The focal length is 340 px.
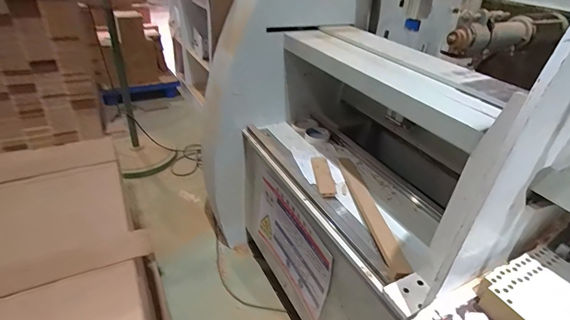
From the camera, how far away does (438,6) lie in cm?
108.8

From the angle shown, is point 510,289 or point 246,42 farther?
point 246,42

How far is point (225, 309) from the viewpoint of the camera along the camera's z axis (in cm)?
120.5

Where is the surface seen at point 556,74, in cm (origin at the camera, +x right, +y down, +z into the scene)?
(25.1, -7.9, 31.2)

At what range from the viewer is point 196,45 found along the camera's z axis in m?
2.140

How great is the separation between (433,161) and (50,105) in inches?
37.60

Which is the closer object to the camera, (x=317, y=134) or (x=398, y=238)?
(x=398, y=238)

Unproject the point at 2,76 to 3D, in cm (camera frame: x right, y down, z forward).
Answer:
(-44.4, -13.1, 53.0)

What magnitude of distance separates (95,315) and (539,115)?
0.512 m

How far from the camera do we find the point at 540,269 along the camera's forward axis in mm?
504

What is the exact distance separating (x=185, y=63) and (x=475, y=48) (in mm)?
2000

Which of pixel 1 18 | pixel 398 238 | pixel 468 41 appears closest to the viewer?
pixel 1 18

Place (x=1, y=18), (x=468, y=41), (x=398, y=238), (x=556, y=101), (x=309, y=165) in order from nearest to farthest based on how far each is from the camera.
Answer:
(x=556, y=101) < (x=1, y=18) < (x=398, y=238) < (x=309, y=165) < (x=468, y=41)

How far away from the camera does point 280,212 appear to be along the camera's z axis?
1019 mm

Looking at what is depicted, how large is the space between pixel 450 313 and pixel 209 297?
3.173 ft

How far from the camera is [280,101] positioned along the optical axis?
1117 mm

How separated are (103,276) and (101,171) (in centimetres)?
24.0

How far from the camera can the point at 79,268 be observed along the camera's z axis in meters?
0.401

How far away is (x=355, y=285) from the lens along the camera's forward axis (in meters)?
0.766

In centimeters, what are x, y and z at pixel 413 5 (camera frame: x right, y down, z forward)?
(33.4, -40.1, 87.3)

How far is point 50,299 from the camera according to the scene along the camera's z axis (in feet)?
1.232

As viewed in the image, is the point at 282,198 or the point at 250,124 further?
the point at 250,124

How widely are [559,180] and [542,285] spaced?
0.153 metres
